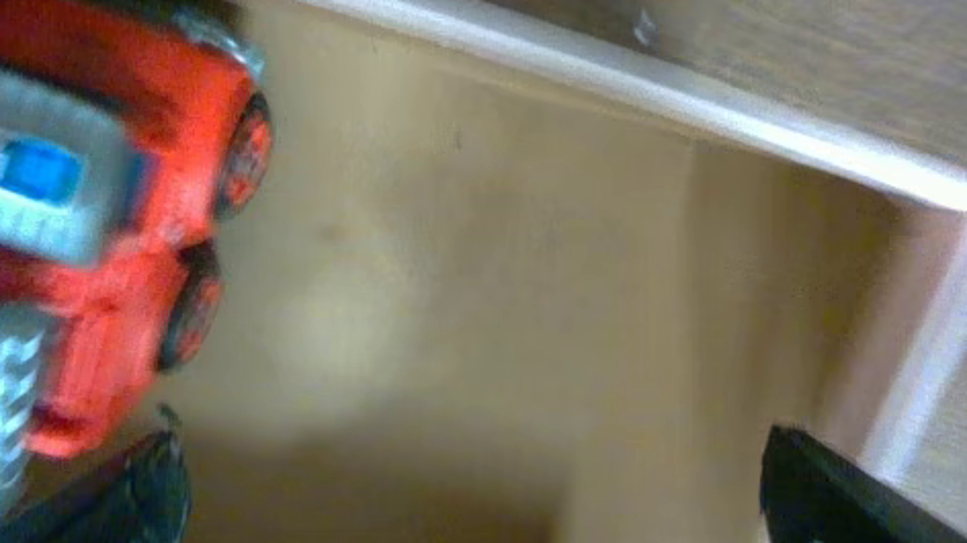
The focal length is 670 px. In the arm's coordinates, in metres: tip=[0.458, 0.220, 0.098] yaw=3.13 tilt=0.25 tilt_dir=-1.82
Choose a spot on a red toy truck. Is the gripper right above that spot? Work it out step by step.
Red toy truck: pixel (60, 146)
Spot straight below the gripper: (438, 280)
Error right in the picture ≈ -0.068 m
Error up in the picture ≈ 0.043 m
Picture right, in the arm's axes = (cos(yaw), sin(yaw)) = (cos(3.13), sin(3.13)) = (-1.000, 0.012)
Picture up, in the arm's axes = (-sin(yaw), cos(yaw)) = (-0.012, -1.000)
Move = error right × picture right + error up × picture up = -0.068 × (-1.000, 0.012) + 0.043 × (-0.012, -1.000) = (0.067, -0.044) m
Target = tip + move = (0.458, 0.220) + (0.067, -0.044) = (0.525, 0.176) m
Length of the move = √(0.067² + (-0.044)²) = 0.080 m
Lined up (within 0.02 m)? 0.080 ≥ 0.02, so no
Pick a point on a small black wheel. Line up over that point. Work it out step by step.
Small black wheel: pixel (201, 291)
Spot straight below the gripper: (438, 280)
Error right in the picture ≈ -0.064 m
Error up in the picture ≈ 0.000 m
Picture right, in the arm's axes = (cos(yaw), sin(yaw)) = (cos(3.13), sin(3.13)) = (-1.000, 0.012)
Picture up, in the arm's axes = (-sin(yaw), cos(yaw)) = (-0.012, -1.000)
Move = error right × picture right + error up × picture up = -0.064 × (-1.000, 0.012) + 0.000 × (-0.012, -1.000) = (0.064, -0.001) m
Target = tip + move = (0.458, 0.220) + (0.064, -0.001) = (0.522, 0.219) m
Length of the move = √(0.064² + (-0.001)²) = 0.064 m
Lined up before the move (within 0.02 m)? 0.064 ≥ 0.02, so no
